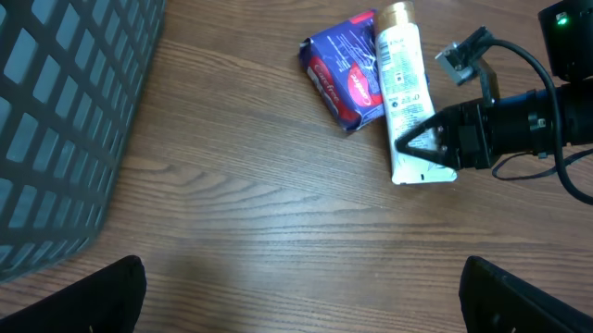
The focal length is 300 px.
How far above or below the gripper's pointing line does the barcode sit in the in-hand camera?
up by 44 mm

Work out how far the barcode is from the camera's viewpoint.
346 mm

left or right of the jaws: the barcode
right

